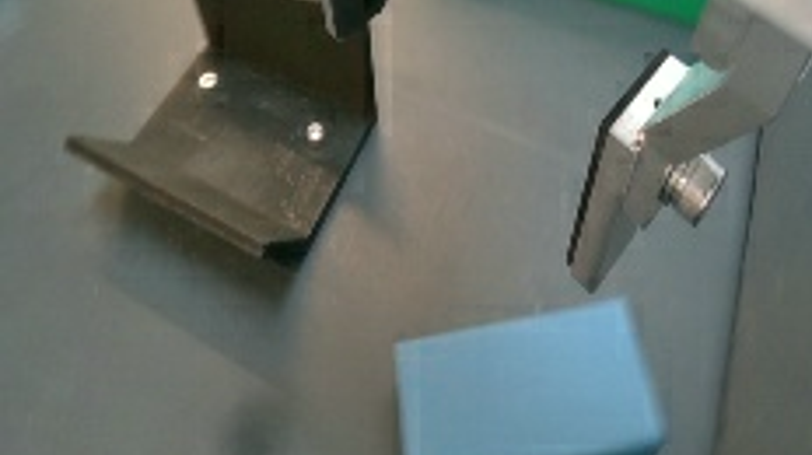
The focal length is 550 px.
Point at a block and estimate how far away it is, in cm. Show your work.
Location: (540, 404)
Endpoints: (402, 434), (649, 384)
Apparent size = √((649 - 402)² + (434 - 384)²) = 252 px
Actual size ≈ 10.0 cm
Distance = focal length · actual size / apparent size = 550 · 10.0 / 252 = 21.8 cm
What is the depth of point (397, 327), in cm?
26.6
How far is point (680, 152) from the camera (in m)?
0.103
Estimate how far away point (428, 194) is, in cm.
30.2
